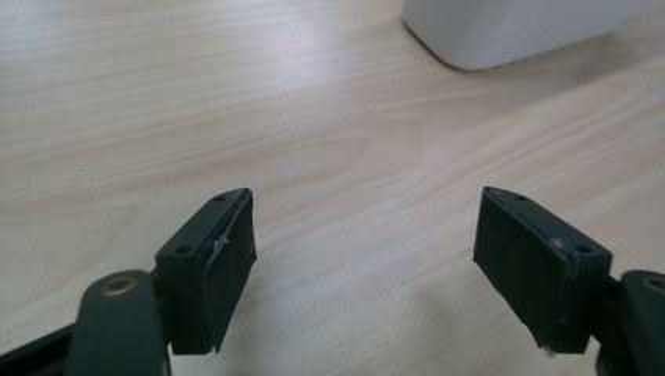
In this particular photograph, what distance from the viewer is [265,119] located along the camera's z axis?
15.6 cm

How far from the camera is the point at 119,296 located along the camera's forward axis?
0.061 m

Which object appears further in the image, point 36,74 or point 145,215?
point 36,74

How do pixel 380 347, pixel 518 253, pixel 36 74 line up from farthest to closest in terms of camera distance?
pixel 36 74 → pixel 380 347 → pixel 518 253

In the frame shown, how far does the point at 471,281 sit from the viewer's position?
12.5 cm

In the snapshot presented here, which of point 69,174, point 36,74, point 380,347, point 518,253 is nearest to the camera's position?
point 518,253

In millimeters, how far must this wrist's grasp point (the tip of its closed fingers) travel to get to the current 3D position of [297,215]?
30

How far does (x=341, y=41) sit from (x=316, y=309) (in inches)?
5.78

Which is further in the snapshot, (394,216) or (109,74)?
(109,74)

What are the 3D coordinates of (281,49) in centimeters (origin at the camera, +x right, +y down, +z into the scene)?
(-2.8, -7.5, 18.4)

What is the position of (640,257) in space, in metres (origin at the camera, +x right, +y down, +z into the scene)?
(0.125, 0.028, 0.137)

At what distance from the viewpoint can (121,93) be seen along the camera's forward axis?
15.6cm

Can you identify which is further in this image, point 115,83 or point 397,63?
point 397,63

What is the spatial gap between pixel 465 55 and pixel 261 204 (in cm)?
13.0

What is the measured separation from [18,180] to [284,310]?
4.47 inches

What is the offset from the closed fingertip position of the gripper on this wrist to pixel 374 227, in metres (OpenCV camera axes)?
(0.006, 0.008, 0.019)

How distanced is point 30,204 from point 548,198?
0.679 feet

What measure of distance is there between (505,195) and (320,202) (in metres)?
0.069

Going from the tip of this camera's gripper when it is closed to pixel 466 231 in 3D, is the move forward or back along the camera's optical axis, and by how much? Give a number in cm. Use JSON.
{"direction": "forward", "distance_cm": 2.3}

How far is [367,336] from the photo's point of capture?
112mm

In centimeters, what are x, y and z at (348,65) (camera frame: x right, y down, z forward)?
(0.9, -6.6, 18.2)

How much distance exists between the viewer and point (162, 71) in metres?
0.166

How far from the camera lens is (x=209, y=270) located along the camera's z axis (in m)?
0.069

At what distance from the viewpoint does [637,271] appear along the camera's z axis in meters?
0.064

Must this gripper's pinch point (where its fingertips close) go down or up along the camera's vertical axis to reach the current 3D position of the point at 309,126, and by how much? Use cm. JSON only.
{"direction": "up", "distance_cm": 3.6}

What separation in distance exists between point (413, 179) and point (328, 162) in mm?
37

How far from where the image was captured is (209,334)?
6.9 cm
